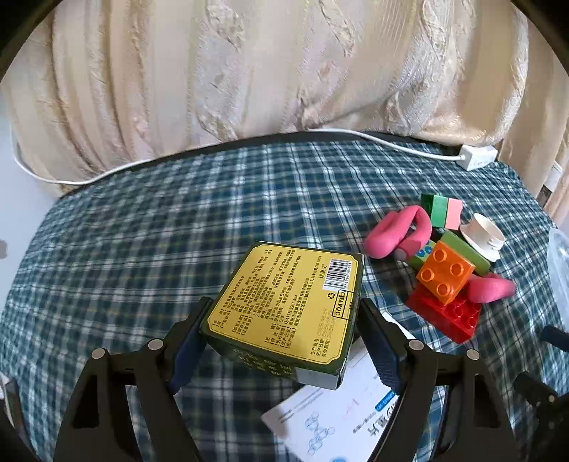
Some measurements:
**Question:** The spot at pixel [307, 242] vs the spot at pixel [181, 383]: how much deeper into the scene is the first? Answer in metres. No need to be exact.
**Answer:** 0.13 metres.

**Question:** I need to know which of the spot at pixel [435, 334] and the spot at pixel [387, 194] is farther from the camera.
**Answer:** The spot at pixel [387, 194].

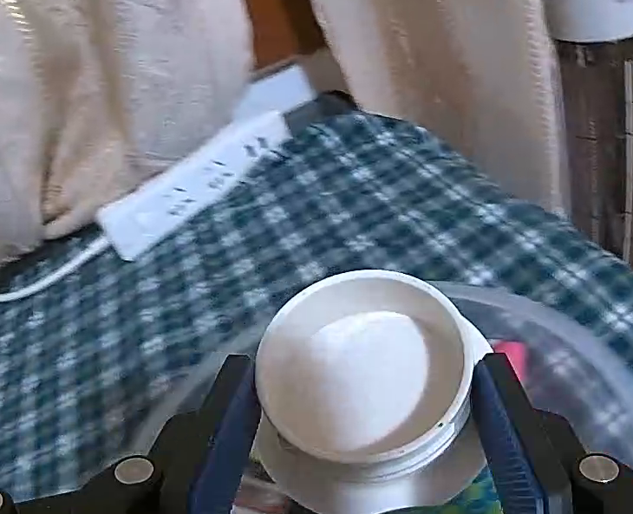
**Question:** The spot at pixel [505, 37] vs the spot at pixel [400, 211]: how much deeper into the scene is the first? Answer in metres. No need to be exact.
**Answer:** 0.07 metres.

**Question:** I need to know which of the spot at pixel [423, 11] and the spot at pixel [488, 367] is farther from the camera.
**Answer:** The spot at pixel [423, 11].

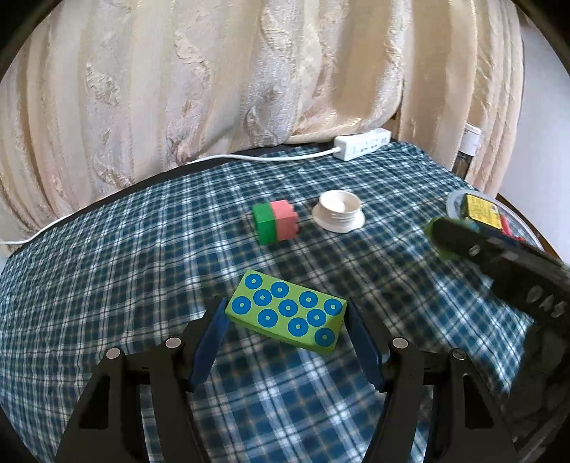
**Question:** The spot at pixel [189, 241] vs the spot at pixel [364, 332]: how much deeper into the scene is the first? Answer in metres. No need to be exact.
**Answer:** 0.15 metres.

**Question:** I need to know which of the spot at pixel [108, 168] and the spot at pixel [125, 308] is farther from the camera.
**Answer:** The spot at pixel [108, 168].

